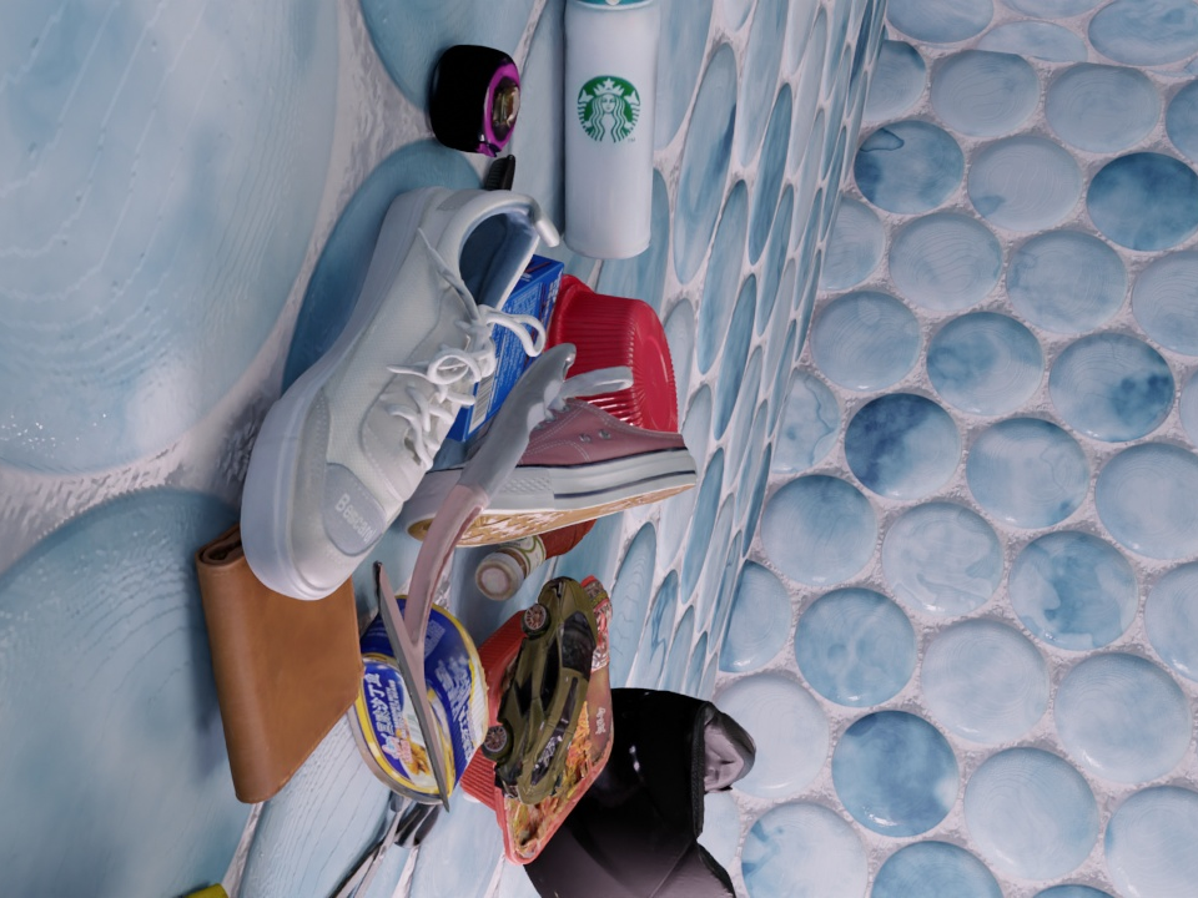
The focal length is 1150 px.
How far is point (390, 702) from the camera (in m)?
0.668
